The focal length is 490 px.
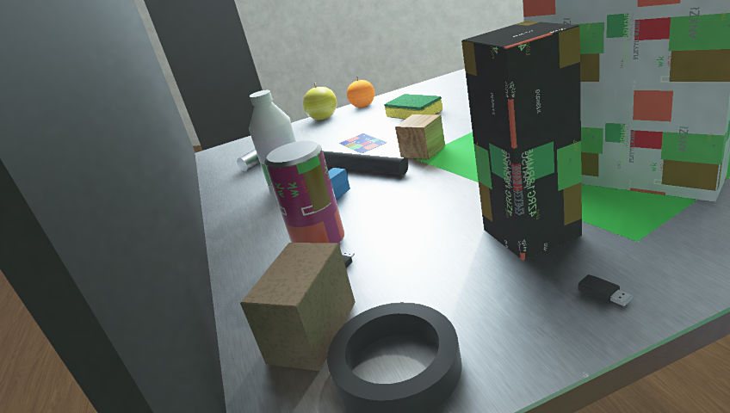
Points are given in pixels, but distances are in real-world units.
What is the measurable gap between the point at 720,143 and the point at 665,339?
226 mm

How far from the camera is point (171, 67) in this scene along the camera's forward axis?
2364 mm

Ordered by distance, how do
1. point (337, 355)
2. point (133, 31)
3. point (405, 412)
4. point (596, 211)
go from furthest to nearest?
point (133, 31), point (596, 211), point (337, 355), point (405, 412)

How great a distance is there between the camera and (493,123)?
45.4 centimetres

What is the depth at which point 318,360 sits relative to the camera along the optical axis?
1.370ft

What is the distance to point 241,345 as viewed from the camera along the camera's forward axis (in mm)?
469

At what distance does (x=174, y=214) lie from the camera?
19.52 inches

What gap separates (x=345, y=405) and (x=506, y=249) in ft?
0.774

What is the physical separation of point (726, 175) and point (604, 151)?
0.436 ft

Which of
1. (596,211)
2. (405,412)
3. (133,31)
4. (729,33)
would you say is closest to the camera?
(405,412)

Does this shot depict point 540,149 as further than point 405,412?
Yes

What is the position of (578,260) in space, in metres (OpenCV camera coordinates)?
(0.204, 0.052, 0.474)

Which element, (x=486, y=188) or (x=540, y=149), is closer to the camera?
(x=540, y=149)

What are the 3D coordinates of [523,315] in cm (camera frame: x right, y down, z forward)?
(13.7, 9.4, 42.5)

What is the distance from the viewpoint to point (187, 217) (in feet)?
1.905

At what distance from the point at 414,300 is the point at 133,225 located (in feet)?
0.855

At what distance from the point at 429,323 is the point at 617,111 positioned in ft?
1.038

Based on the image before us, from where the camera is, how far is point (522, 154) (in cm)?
44.1

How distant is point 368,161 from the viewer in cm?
74.5

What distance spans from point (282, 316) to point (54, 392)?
6.442ft

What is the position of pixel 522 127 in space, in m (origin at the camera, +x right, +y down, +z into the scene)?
(0.137, -0.068, 0.430)

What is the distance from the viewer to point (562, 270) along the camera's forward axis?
0.466 metres

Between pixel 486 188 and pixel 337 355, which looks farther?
pixel 486 188
